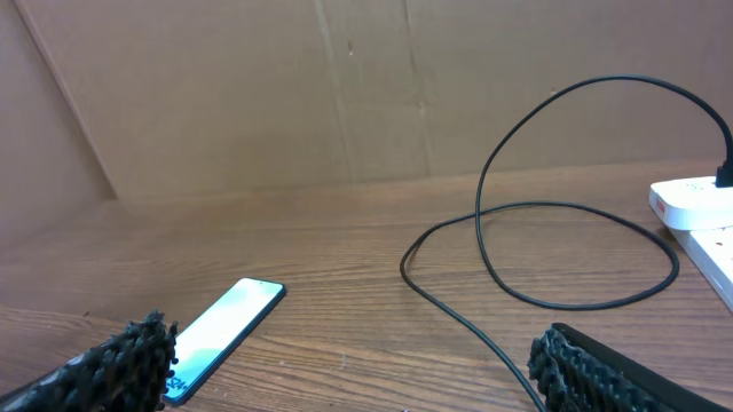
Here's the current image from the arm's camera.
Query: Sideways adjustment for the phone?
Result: From here, 6.2 inches left.
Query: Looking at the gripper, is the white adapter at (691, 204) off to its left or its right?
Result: Right, that's it.
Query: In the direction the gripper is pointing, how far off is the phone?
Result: 8.5 inches.
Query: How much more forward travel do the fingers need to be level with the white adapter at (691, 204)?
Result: 9.2 inches forward.
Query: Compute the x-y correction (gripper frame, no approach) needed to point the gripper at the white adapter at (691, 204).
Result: You'd move 11.7 inches right and 2.7 inches down.
